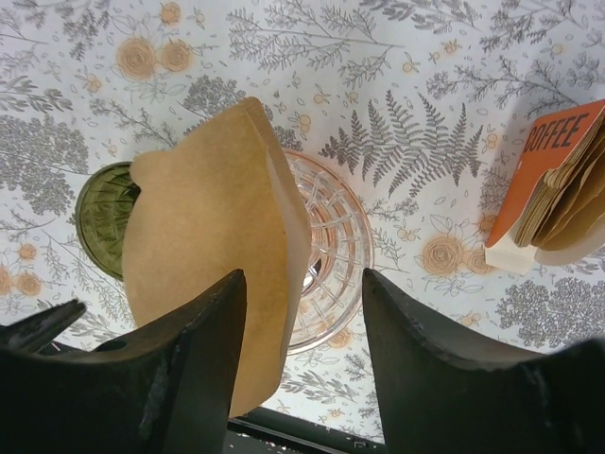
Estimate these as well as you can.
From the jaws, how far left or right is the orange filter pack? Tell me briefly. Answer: It comes to 17.6 centimetres right.
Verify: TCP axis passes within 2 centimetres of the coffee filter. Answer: No
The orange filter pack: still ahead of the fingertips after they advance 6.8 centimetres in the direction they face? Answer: Yes
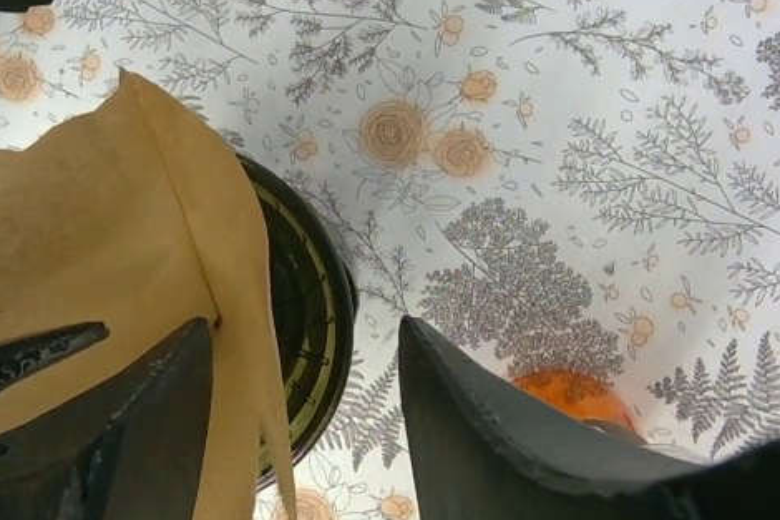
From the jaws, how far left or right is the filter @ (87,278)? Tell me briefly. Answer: It comes to 5.7 centimetres left.
